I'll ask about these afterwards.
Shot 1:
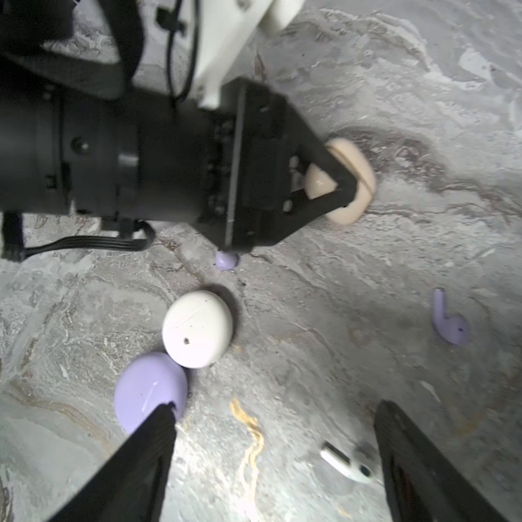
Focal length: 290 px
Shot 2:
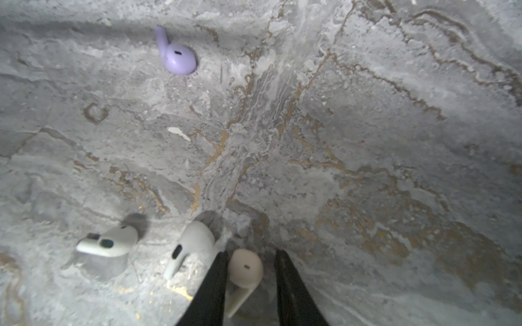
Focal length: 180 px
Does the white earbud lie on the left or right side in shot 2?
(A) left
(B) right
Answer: (A)
